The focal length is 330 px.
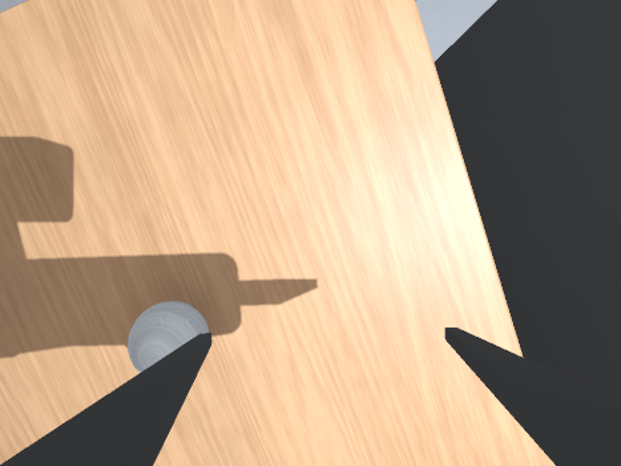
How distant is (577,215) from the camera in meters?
0.56

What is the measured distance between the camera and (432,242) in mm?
223

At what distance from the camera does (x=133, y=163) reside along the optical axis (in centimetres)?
20.9

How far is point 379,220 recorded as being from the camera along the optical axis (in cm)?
22.0

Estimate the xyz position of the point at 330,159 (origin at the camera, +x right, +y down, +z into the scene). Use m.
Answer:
(0.012, -0.047, 0.215)

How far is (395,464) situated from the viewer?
0.783ft

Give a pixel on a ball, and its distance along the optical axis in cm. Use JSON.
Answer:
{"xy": [162, 332], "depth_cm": 17.8}

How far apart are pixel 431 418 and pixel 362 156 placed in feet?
0.61

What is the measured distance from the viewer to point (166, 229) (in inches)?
8.43

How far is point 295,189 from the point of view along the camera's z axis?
0.707 feet

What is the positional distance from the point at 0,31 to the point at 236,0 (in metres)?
0.15

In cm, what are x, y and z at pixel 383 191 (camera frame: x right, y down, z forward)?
(4.6, -2.7, 21.8)

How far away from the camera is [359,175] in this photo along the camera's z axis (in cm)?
21.7
